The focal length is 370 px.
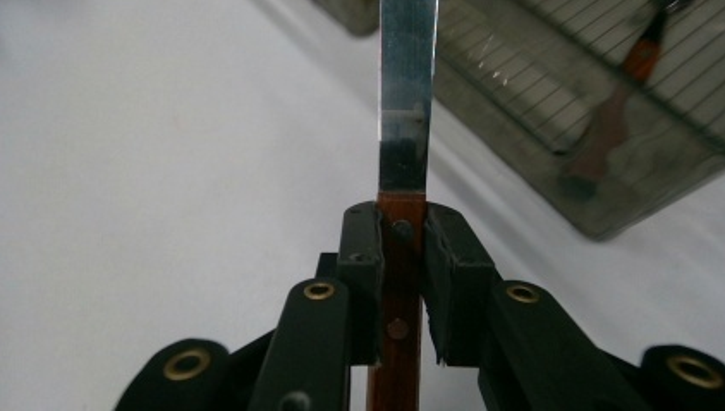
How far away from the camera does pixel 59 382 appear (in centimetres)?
16.0

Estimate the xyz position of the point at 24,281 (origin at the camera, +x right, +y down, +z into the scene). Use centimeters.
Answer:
(-16.4, 3.7, 18.0)

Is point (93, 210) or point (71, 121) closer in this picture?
point (93, 210)

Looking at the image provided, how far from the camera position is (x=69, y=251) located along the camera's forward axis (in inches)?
7.27

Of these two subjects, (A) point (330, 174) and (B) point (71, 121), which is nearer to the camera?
(A) point (330, 174)

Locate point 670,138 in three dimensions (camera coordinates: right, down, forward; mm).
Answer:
(89, -19, 107)

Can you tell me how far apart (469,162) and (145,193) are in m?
0.168

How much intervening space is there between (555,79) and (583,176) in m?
0.041

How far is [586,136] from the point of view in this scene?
13.1 centimetres

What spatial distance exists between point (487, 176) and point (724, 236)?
101 mm

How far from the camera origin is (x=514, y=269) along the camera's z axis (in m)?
0.161

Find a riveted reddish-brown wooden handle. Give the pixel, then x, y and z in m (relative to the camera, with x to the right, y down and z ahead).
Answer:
[399, 257], at (0.009, 0.013, 0.092)

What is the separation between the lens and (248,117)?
209 millimetres

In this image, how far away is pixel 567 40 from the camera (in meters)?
0.116

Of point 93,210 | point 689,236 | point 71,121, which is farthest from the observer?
point 71,121

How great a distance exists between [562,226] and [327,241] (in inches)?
4.20

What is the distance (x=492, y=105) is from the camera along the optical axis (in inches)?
6.44

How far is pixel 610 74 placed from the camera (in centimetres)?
11.1
